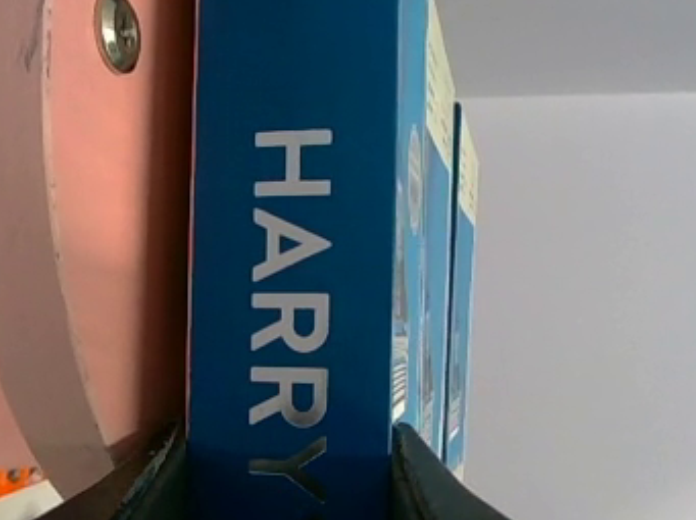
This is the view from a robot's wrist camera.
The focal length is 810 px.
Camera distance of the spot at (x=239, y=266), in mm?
Approx. 130 mm
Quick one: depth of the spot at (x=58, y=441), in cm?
Approx. 12.6 cm
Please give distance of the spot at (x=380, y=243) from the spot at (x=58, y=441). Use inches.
Approx. 2.4 in
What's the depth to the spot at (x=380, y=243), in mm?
Approx. 128 mm
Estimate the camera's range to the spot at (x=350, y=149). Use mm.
Approx. 130 mm
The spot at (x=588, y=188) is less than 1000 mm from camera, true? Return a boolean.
True
